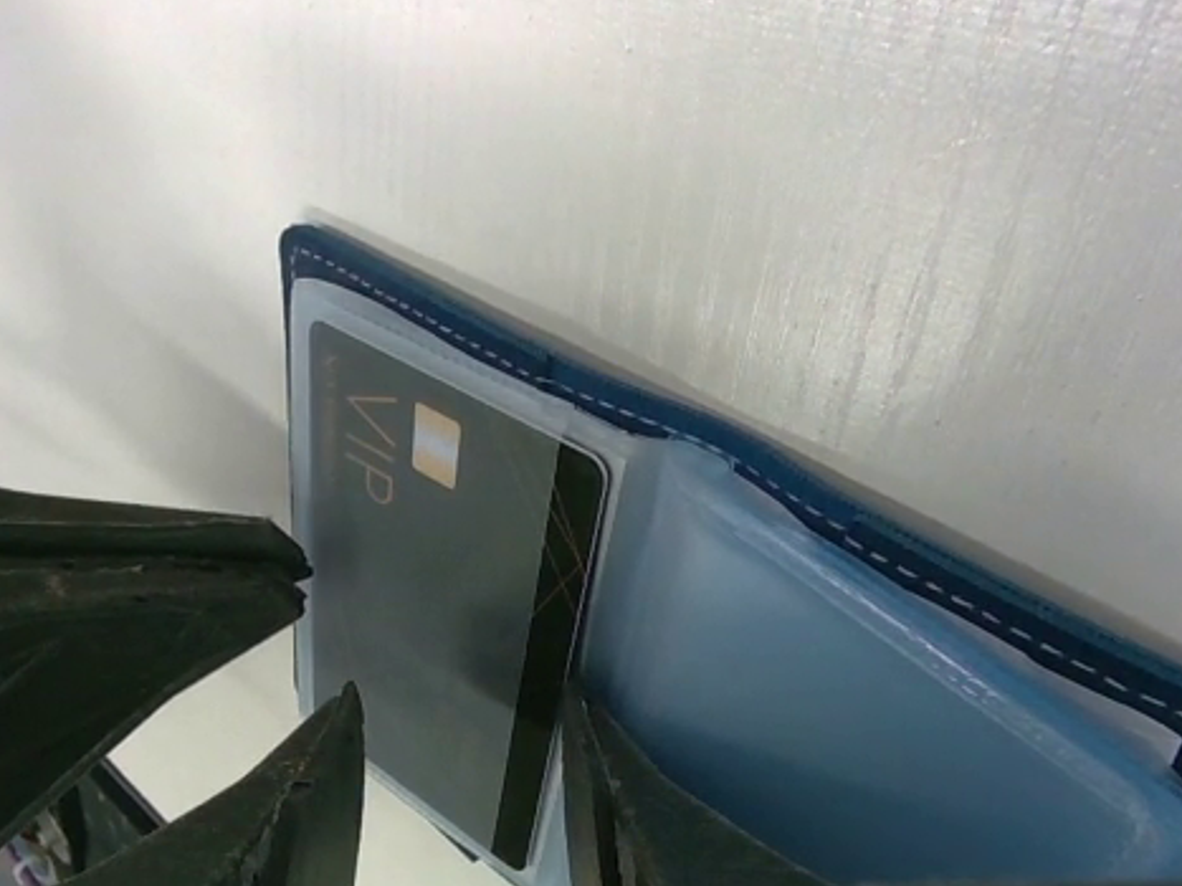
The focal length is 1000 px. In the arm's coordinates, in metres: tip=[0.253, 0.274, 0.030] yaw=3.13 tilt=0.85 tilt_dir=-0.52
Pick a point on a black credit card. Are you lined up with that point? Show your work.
Black credit card: at (454, 517)
Spot straight below the gripper: (502, 695)
Gap right in the image ≈ -0.009 m
Gap up in the image ≈ 0.028 m
Image right, in the arm's axes = (cos(yaw), sin(yaw)) = (cos(3.13), sin(3.13)) = (-1.000, 0.012)
Image up, in the arm's axes = (-sin(yaw), cos(yaw)) = (-0.012, -1.000)
Move = gap right × image right + gap up × image up = -0.009 × (-1.000, 0.012) + 0.028 × (-0.012, -1.000) = (0.009, -0.028) m
New position = tip + move = (0.253, 0.274) + (0.009, -0.028) = (0.262, 0.246) m
Length of the move = √(0.009² + (-0.028)²) = 0.029 m
Lined up (within 0.02 m)? 0.029 ≥ 0.02, so no
